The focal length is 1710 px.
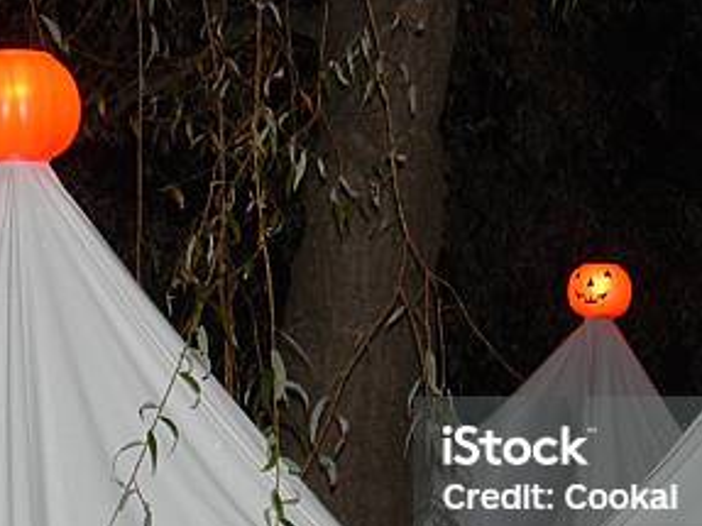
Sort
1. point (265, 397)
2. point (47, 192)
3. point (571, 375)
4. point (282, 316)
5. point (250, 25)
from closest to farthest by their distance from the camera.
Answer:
point (265, 397) < point (47, 192) < point (250, 25) < point (282, 316) < point (571, 375)

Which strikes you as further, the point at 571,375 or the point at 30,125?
the point at 571,375

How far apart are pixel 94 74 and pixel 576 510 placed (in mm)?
3075

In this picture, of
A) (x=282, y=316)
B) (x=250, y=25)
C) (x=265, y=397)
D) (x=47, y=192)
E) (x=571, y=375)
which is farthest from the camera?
(x=571, y=375)

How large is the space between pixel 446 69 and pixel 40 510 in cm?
178

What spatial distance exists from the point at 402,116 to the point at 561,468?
3502mm

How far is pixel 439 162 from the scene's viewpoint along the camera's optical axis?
172 inches

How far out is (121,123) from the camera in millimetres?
5362

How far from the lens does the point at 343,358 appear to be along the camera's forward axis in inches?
163

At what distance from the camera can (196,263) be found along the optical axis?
2754 mm

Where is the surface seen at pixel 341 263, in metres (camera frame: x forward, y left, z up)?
(4.14, 0.02, 0.00)

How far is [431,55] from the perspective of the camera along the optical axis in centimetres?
423

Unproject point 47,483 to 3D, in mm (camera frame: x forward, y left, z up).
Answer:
(3025, 540, -392)

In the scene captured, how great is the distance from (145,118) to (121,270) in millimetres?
948

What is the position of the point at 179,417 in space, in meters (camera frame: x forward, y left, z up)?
(3.04, 0.30, -0.27)

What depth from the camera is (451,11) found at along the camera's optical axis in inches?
167

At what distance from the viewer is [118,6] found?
16.4 feet

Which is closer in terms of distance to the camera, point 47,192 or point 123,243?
point 47,192

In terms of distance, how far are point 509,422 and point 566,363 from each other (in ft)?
1.31

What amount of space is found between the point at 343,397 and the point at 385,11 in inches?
37.2

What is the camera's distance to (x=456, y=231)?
7097 mm

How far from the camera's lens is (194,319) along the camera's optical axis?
2560mm

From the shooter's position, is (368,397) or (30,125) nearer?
(30,125)
